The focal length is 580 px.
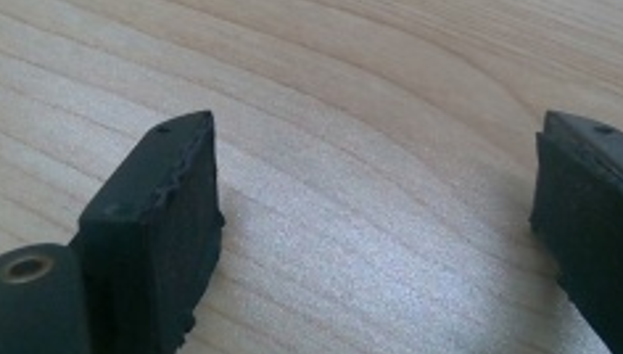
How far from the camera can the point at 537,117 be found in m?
0.119

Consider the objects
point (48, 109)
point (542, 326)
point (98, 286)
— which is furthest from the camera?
point (48, 109)

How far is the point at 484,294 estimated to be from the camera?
104 millimetres

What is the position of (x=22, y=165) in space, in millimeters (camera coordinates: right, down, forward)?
(-58, -3, 118)

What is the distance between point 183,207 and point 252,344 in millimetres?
36

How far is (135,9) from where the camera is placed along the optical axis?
134 mm

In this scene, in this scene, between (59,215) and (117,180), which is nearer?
(117,180)

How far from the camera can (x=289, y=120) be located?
0.395 feet

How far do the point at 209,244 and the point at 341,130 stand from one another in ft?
0.124

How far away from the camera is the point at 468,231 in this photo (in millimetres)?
109

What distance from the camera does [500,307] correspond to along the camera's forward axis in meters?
0.103

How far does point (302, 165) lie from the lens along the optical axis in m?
0.116

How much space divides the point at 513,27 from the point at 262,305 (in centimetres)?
8.3

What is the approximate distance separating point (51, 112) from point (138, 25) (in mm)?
28

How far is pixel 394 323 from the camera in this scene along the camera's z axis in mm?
103

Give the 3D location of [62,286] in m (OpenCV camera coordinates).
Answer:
(-0.027, 0.012, 0.063)

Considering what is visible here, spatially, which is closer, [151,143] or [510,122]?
[151,143]

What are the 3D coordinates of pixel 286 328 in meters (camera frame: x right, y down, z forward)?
(-0.004, 0.026, 0.103)

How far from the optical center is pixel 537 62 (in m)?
0.125

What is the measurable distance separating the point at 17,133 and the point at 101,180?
0.89 inches

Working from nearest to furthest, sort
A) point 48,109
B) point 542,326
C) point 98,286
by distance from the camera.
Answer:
1. point 98,286
2. point 542,326
3. point 48,109

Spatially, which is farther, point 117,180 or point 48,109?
point 48,109
